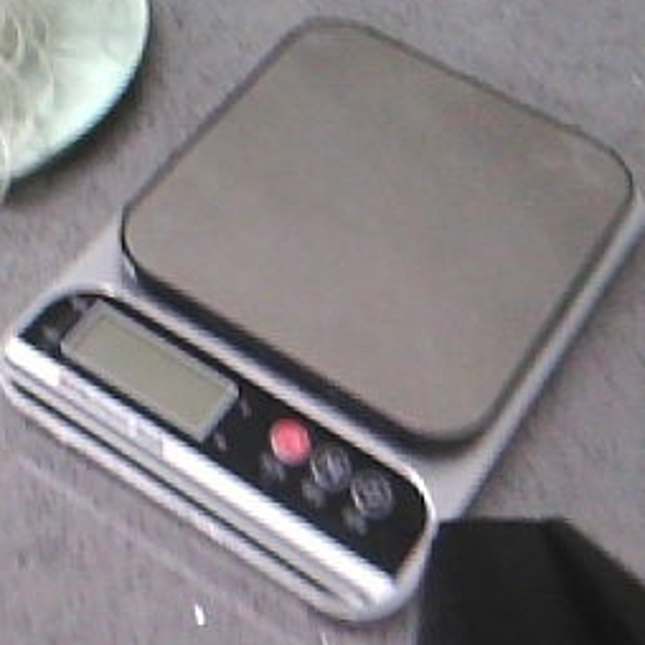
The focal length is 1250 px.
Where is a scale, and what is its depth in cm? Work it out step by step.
Location: (311, 333)
Endpoints: (156, 177), (521, 416)
Apparent size = sqrt((521 - 156)**2 + (416 - 177)**2) = 436 px
Physical size ~ 14.0 cm
Distance from the camera = focal length * physical size / apparent size = 1250 * 14.0 / 436 = 40.1 cm
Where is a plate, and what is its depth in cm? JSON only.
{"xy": [102, 21], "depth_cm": 49.5}
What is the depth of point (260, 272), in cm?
40.0
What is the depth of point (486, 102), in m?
0.45
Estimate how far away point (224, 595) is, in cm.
37.5
